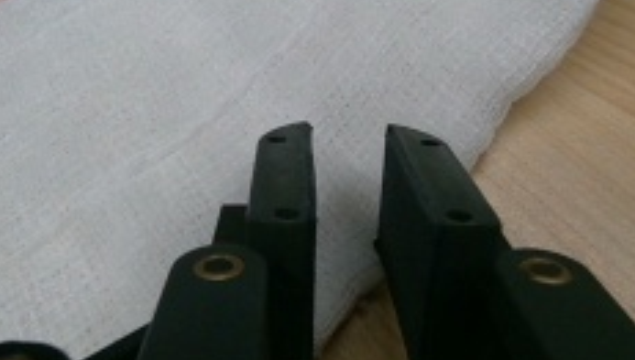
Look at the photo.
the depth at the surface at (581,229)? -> About 0.113 m.
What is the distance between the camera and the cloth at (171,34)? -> About 0.138 m.
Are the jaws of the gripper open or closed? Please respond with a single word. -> Open
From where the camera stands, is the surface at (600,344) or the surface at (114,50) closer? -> The surface at (600,344).
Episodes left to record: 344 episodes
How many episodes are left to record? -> There are 344 episodes left to record.
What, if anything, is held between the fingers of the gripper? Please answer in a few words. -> Nothing is held.
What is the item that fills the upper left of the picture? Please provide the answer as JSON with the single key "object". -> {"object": "white cloth"}
